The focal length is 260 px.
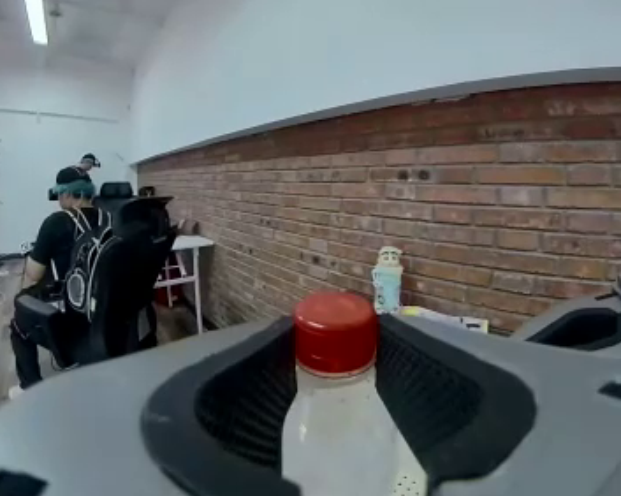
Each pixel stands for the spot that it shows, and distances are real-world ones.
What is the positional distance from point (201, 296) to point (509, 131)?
227.6 centimetres

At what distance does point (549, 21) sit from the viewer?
319mm

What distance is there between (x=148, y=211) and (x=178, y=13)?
7.970 feet

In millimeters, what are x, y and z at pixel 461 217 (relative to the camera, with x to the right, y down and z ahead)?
(442, -76, 707)

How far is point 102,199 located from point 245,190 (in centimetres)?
205.0

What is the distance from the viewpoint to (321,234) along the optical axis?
3.658 ft

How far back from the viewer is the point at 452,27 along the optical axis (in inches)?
18.78

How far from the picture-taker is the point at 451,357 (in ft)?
0.257

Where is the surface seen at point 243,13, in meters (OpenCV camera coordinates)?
(-0.405, -1.274, 1.095)

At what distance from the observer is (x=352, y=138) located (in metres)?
0.919

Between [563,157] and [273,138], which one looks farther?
[273,138]

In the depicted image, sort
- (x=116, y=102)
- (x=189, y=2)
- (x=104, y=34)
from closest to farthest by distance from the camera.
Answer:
(x=189, y=2)
(x=104, y=34)
(x=116, y=102)

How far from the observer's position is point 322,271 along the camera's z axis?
1144 millimetres

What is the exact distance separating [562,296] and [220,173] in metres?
1.804

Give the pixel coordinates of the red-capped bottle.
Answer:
(336, 444)

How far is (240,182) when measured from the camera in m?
1.511

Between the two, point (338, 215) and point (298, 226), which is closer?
point (338, 215)

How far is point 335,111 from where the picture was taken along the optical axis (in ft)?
2.767
